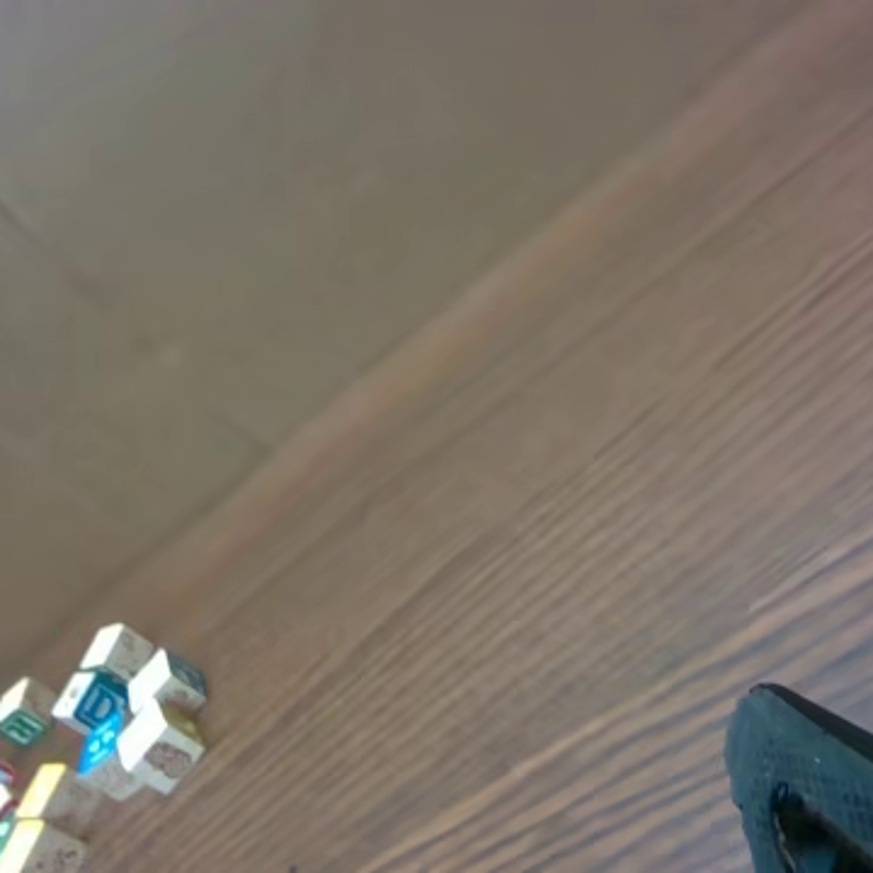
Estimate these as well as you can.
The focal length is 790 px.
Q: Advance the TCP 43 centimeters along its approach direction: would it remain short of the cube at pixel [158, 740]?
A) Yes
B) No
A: B)
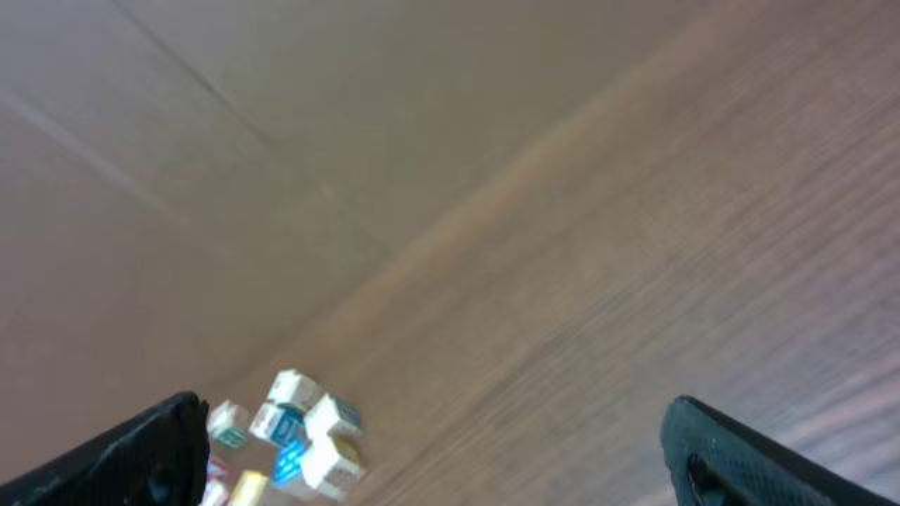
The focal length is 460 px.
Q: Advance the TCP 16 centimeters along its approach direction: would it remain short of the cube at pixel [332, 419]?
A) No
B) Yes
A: B)
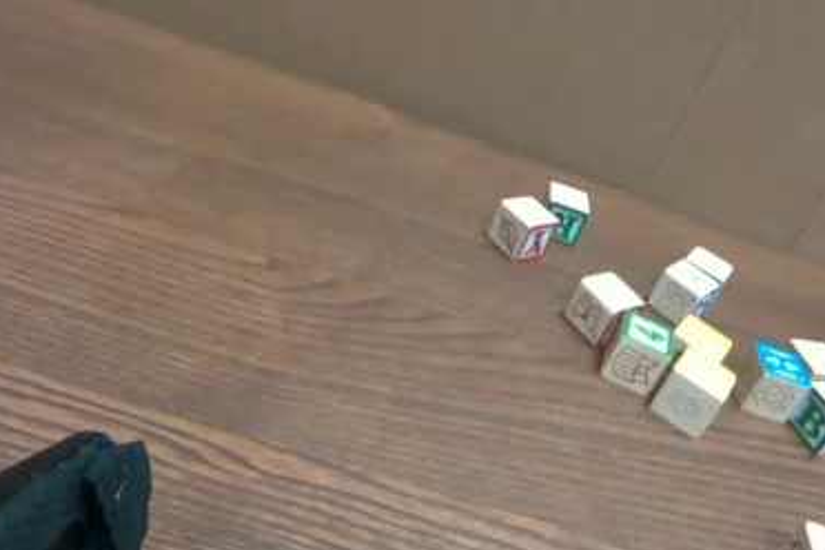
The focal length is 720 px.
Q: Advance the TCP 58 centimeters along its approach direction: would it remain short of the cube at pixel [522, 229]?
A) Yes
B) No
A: B)
